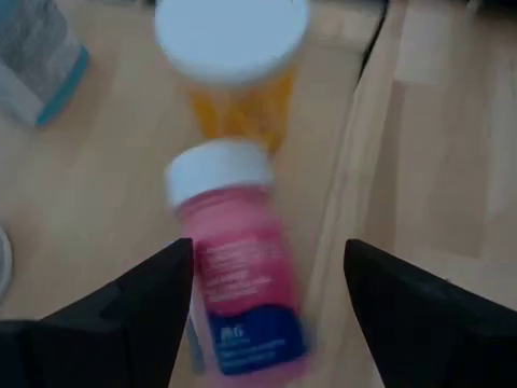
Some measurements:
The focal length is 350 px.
<question>Do the jaws appear to the left of the pink bottle @ (239, 264)?
a. No
b. Yes</question>
<answer>a. No</answer>
<question>Which 3D move takes the orange bottle @ (233, 65) to the pink bottle @ (239, 264), stated as camera left/right, up/down and forward/back distances?
a. right: 0 centimetres / down: 6 centimetres / forward: 1 centimetre
b. right: 0 centimetres / up: 6 centimetres / forward: 1 centimetre</question>
<answer>a. right: 0 centimetres / down: 6 centimetres / forward: 1 centimetre</answer>
